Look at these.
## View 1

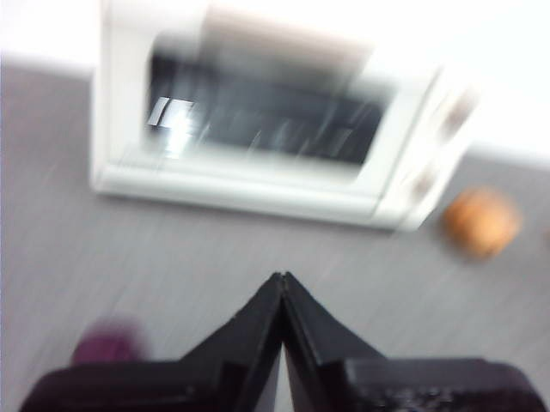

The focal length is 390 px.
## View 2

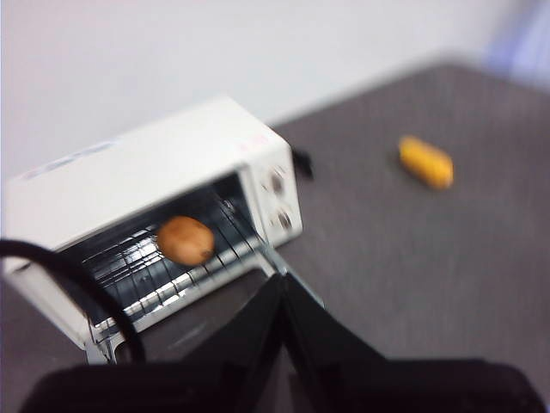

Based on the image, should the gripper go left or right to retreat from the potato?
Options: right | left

right

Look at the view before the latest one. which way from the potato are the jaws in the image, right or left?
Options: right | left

left

